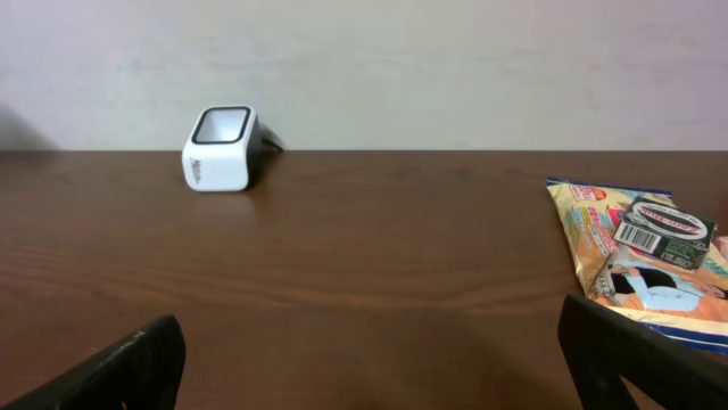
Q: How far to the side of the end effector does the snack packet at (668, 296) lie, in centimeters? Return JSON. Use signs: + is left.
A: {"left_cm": -23.3}
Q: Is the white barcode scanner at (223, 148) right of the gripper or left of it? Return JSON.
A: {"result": "left"}
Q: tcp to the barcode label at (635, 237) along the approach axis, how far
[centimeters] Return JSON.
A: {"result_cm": 20.9}
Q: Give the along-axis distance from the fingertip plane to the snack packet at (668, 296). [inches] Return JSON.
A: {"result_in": 6.0}
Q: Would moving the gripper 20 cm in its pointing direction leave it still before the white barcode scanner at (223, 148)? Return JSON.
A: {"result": true}
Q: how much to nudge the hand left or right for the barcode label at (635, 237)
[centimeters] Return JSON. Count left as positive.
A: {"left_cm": -23.9}
